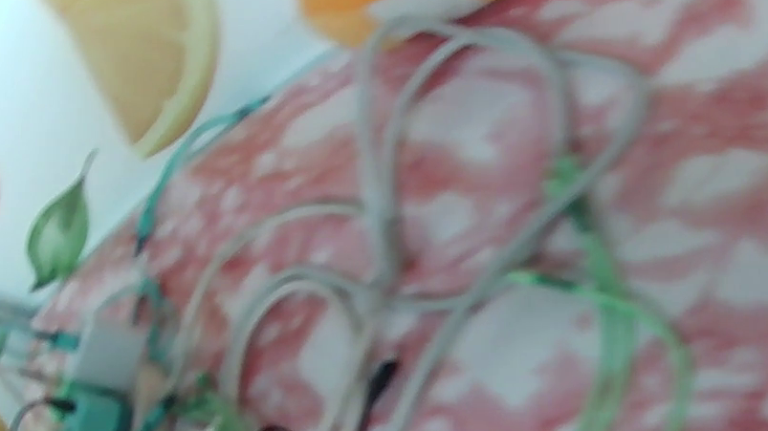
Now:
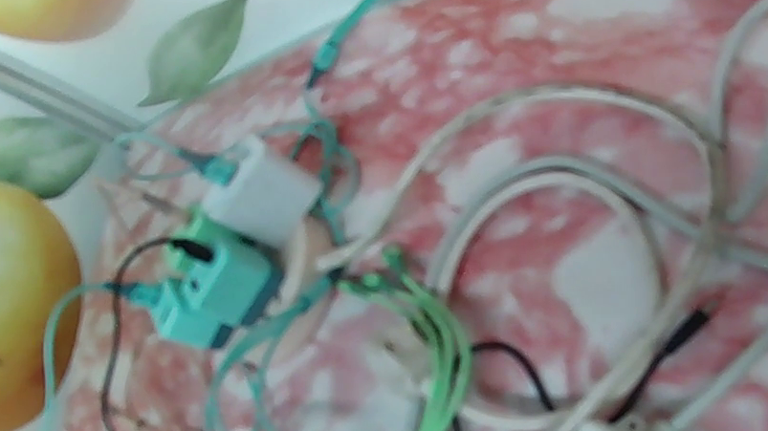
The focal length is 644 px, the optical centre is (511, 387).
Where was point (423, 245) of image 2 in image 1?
[217, 364]
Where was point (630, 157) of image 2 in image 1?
[339, 252]
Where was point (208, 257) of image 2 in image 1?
[72, 408]
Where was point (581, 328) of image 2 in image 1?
[321, 399]
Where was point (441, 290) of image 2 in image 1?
[231, 396]
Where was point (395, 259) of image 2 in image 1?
[201, 380]
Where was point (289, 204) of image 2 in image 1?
[127, 355]
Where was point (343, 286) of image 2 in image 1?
[178, 410]
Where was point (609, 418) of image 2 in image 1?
out of view
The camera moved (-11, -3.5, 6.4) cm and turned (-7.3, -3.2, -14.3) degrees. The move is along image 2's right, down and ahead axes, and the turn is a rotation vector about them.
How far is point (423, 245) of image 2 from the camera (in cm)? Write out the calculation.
Same point in image 1: (217, 364)
Lens distortion: too large to triangulate
Depth ≈ 33.5 cm
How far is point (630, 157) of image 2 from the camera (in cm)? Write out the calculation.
Same point in image 1: (339, 252)
Lens distortion: too large to triangulate
Depth ≈ 28.5 cm
